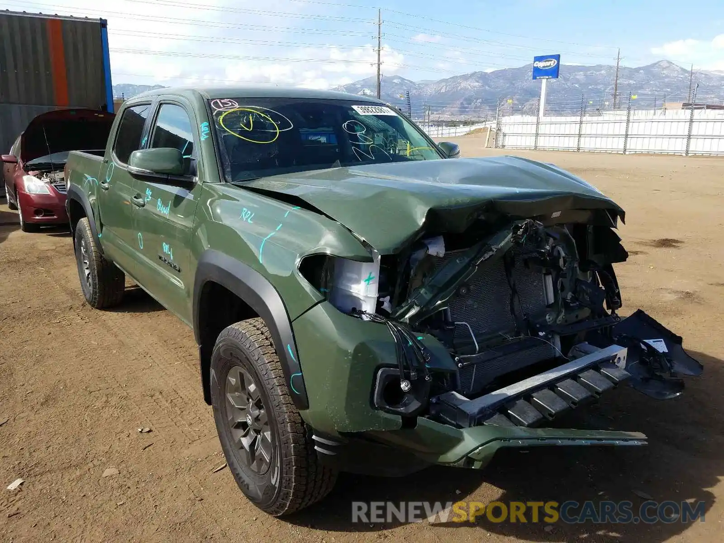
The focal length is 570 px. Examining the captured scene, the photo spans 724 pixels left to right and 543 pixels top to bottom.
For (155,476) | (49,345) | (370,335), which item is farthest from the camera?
(49,345)

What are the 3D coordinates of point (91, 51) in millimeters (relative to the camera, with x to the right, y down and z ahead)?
(-5726, -4645, 12117)

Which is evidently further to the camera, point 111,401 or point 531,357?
point 111,401

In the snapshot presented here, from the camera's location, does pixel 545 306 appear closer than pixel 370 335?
No

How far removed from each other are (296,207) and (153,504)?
158 cm

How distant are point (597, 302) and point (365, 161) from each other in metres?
1.63

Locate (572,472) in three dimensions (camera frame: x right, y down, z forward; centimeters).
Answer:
(109, 105, 298)

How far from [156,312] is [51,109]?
30.5 feet

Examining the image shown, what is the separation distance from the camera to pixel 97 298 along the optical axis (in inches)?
210

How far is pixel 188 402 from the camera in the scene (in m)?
3.72

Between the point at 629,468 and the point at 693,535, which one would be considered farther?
the point at 629,468

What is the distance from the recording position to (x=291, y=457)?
2.33 metres

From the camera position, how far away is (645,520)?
2611mm

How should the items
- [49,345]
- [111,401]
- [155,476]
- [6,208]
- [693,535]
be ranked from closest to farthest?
[693,535] < [155,476] < [111,401] < [49,345] < [6,208]

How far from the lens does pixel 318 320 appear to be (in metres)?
2.17

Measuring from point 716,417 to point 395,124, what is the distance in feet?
9.28

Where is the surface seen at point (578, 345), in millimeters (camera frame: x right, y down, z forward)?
(1151, 396, 3047)

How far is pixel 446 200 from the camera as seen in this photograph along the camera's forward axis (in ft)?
7.70

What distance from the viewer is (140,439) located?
3.29m

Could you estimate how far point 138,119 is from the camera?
4.30 m

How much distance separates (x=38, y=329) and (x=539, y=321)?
4262 millimetres

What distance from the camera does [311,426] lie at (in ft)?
7.31

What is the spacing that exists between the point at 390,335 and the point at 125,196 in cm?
284
